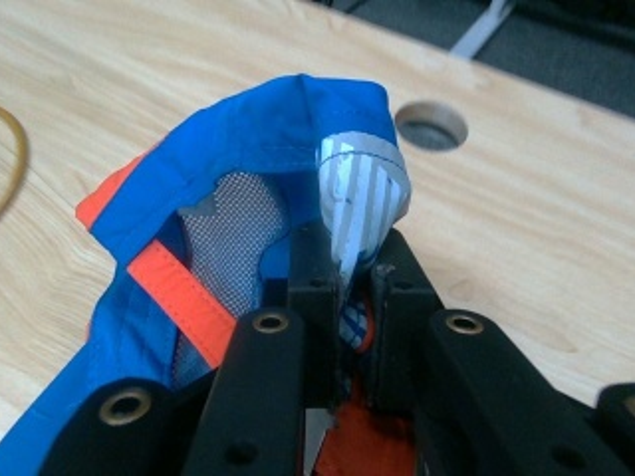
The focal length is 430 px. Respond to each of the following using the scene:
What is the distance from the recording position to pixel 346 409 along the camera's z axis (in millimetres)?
88

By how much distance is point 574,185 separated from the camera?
0.271 meters

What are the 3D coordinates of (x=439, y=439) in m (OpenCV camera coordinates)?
(0.019, 0.032, 0.069)

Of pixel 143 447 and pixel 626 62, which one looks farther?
pixel 626 62

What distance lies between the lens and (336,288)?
84 mm

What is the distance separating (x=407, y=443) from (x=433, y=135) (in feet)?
0.778

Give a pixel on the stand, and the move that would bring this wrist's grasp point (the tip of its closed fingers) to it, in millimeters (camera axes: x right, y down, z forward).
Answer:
[20,155], offset (-188, -60, 145)

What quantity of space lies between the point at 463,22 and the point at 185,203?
5.352ft

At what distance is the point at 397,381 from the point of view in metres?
0.085

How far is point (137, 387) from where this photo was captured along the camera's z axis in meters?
0.060

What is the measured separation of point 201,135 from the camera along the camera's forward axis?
114 millimetres

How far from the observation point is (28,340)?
0.198 metres

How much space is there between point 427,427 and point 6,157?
11.59 inches

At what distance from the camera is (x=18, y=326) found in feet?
0.660

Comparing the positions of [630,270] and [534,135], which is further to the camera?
[534,135]

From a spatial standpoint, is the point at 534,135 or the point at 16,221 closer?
the point at 16,221

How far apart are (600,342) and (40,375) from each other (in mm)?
266

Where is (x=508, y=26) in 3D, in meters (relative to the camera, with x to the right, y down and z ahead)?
(0.641, -0.710, 1.469)
